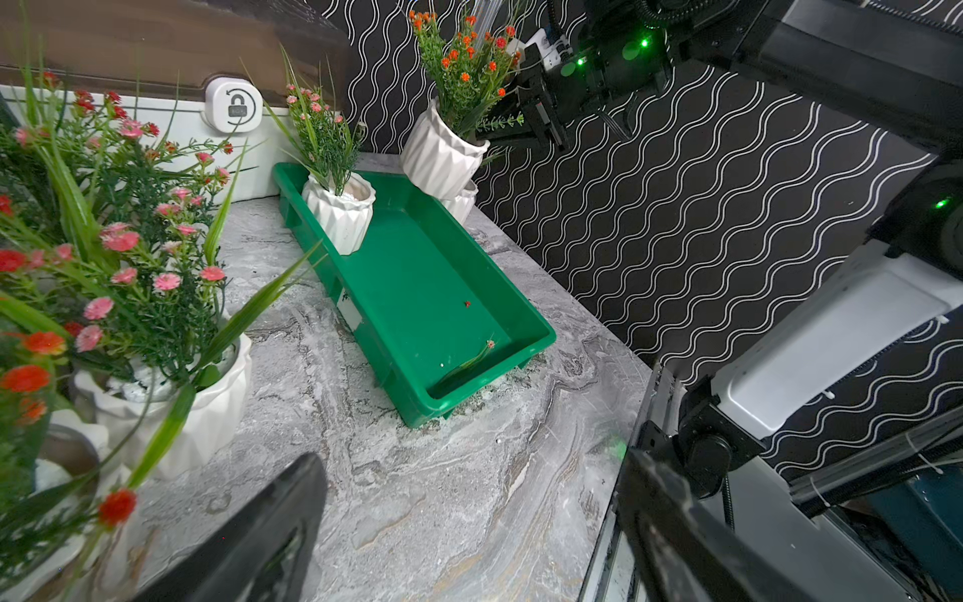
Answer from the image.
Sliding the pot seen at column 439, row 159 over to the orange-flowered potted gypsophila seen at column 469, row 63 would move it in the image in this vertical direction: up.
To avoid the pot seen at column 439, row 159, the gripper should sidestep right.
